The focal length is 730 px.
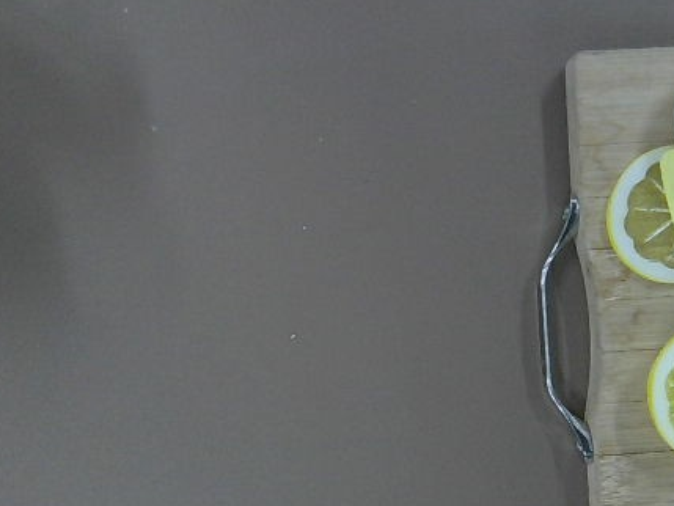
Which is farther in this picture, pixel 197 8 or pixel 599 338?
pixel 197 8

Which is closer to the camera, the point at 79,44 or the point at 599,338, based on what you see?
the point at 599,338

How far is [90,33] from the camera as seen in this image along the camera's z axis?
33.5cm

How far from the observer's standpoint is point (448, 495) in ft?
1.048

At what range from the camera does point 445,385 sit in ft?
1.056

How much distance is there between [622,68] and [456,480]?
194 mm

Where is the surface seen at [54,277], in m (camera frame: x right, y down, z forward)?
(-0.123, 0.011, 0.330)

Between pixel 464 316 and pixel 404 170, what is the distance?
7.0cm

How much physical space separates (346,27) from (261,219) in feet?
0.304

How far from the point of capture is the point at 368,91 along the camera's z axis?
32.9 centimetres

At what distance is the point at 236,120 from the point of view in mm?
331

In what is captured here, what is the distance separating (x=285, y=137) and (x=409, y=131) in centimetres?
5.5

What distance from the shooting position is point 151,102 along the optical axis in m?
0.332

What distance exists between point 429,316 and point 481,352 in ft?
0.093

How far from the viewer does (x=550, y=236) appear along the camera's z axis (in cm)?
32.3

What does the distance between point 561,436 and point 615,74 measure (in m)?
0.160

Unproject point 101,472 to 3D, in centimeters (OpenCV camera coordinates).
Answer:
(-10.4, 9.7, 32.6)

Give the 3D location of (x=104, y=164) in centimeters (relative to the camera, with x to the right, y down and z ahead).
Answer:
(-10.1, -3.8, 33.2)

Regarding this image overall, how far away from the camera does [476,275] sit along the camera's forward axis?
1.062 feet

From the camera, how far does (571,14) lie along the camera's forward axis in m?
0.327
